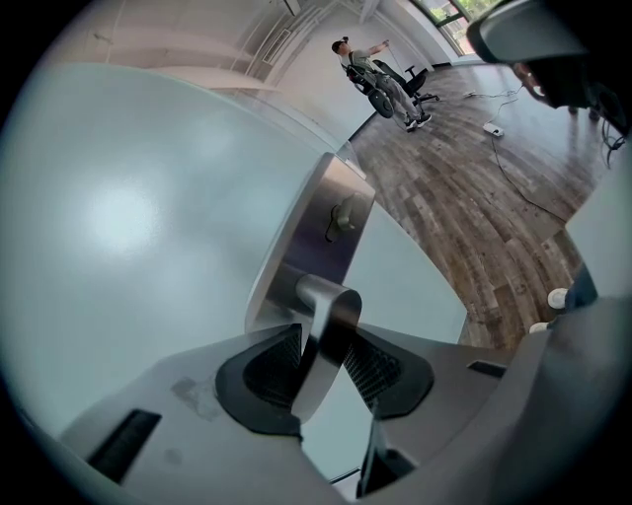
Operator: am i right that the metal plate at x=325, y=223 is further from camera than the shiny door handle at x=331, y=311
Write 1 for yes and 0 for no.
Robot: 1
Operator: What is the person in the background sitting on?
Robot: A chair with wheels
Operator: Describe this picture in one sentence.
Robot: A gripper is at a silver lever handle on a metal plate fixed to a pale, glossy panel, with a person sitting in a chair across a room with a wood-look floor.
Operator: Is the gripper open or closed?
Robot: The gripper is partly open, with its dark fingertips on either side of the metal handle.
